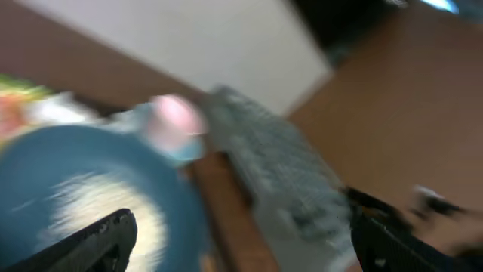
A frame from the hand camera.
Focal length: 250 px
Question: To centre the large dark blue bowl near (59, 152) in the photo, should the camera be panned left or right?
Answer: left

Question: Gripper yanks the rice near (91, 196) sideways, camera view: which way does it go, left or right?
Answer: right

